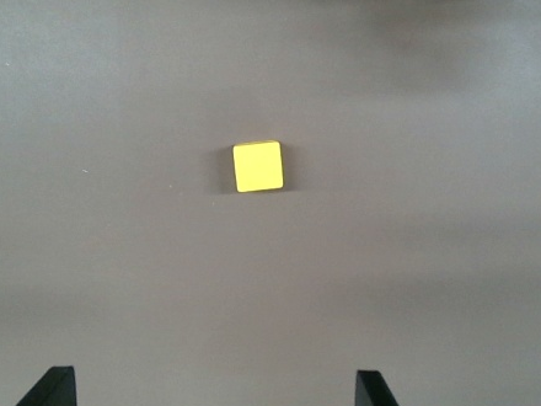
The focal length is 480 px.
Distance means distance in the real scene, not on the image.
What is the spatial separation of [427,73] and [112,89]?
0.356 metres

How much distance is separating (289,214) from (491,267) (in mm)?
258

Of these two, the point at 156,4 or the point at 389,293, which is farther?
the point at 389,293

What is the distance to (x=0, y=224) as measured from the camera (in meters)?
0.556

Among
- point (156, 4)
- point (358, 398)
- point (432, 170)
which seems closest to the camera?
point (358, 398)

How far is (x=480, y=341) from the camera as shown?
2.007 ft

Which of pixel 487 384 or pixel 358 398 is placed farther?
pixel 487 384

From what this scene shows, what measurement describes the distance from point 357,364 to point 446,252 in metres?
0.181

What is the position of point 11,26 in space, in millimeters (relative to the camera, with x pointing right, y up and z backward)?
(-287, 196, -514)

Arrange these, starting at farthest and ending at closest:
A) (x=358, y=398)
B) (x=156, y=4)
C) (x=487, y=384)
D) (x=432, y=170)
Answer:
(x=487, y=384), (x=432, y=170), (x=156, y=4), (x=358, y=398)

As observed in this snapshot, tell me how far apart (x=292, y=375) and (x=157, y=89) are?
0.391 m

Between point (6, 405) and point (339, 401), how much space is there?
437mm

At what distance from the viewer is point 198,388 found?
1.997 ft

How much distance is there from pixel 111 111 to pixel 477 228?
1.492 feet

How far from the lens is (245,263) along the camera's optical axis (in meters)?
0.579

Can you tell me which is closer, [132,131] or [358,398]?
[358,398]

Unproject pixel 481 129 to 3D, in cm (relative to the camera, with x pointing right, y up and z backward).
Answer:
(24.4, 8.5, -56.0)

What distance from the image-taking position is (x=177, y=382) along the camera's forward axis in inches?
23.84

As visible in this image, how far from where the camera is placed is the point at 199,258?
1.887 feet

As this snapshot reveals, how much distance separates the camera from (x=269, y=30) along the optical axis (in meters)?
0.528

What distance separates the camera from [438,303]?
1.966ft

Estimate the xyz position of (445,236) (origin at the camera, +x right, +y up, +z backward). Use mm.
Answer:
(211, -41, -583)

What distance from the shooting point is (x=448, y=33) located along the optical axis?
53.7cm
